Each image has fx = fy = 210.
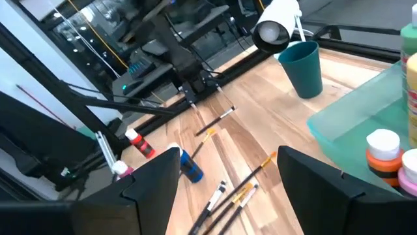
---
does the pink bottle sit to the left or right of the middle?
left
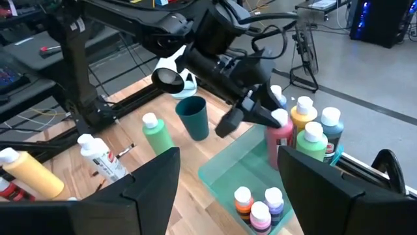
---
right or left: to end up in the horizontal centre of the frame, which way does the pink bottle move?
left
